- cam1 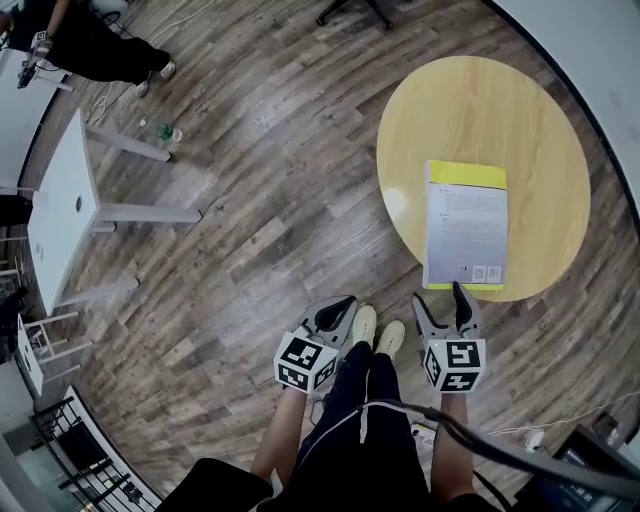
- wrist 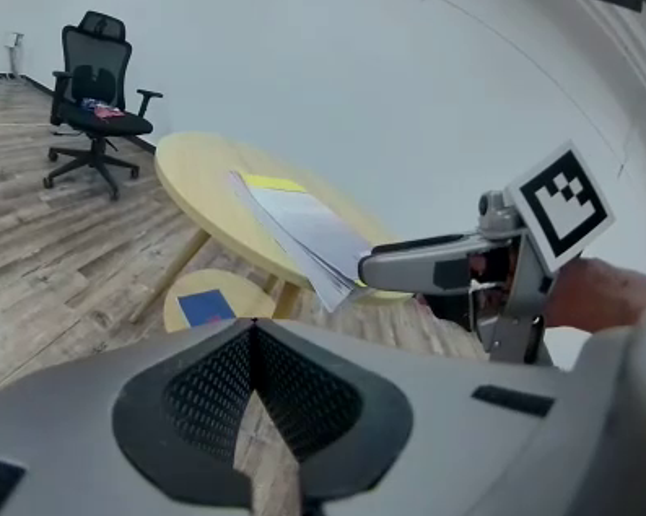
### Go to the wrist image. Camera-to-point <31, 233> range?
0.58 metres.

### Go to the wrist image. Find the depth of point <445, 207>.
1.90 metres.

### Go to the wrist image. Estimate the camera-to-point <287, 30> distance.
1.29 metres.

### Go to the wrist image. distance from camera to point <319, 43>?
1.34 metres.

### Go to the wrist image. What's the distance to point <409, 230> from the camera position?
2.00 metres.

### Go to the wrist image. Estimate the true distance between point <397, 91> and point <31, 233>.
2.30 metres.

